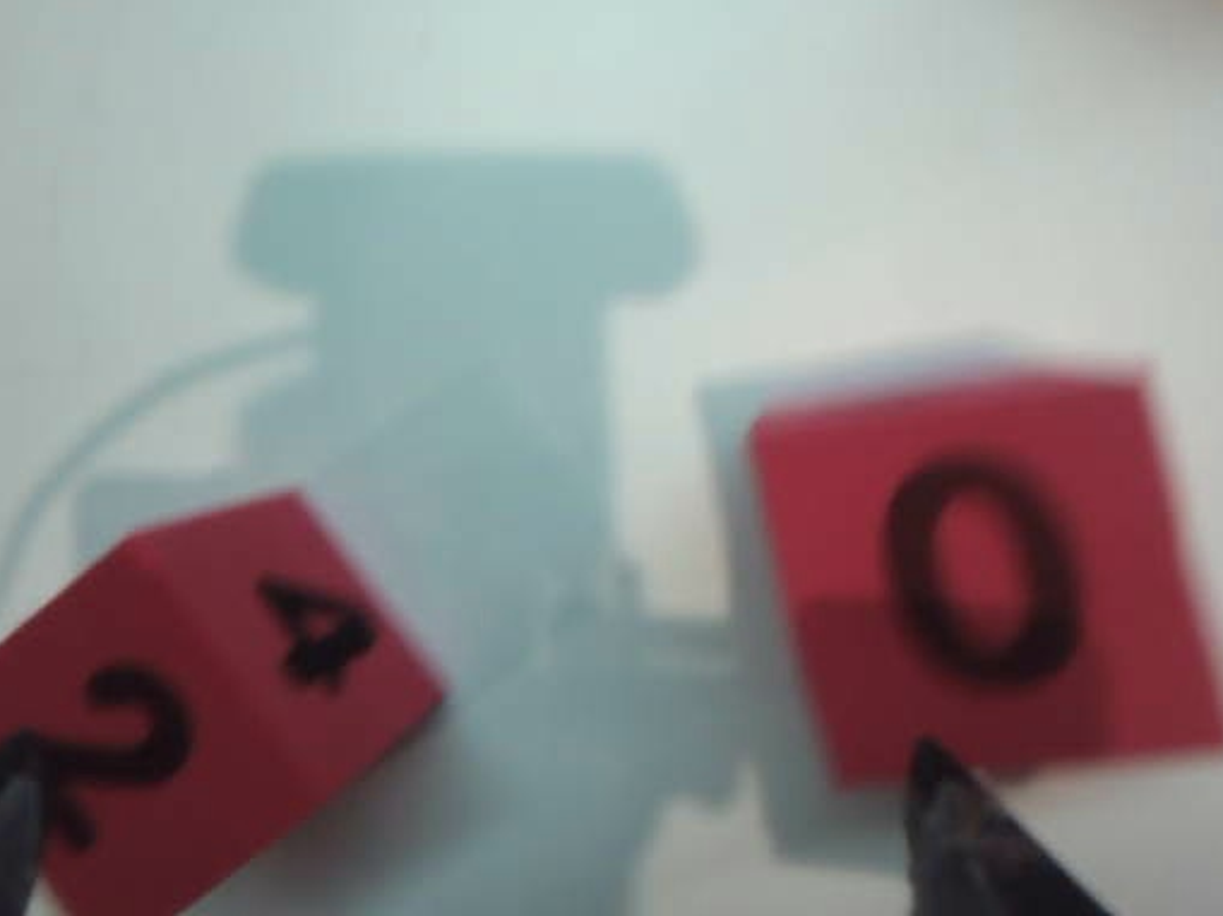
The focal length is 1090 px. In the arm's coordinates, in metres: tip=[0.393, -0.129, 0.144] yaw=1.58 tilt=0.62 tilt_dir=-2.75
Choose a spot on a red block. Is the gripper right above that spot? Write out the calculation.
Red block: at (217, 674)
Spot straight below the gripper: (673, 590)
Error right in the image ≈ -0.059 m
Error up in the image ≈ -0.008 m
Image right, in the arm's axes = (cos(yaw), sin(yaw)) = (cos(1.58), sin(1.58)) = (-0.009, 1.000)
Image up, in the arm's axes = (-sin(yaw), cos(yaw)) = (-1.000, -0.009)
Move = error right · image right + error up · image up = -0.059 · (-0.009, 1.000) + (-0.008) · (-1.000, -0.009) = (0.009, -0.059) m
Target = tip + move = (0.393, -0.129) + (0.009, -0.059) = (0.402, -0.188) m
Distance to move = √(0.009² + (-0.059)²) = 0.060 m
Lined up (within 0.02 m)? 0.060 ≥ 0.02, so no
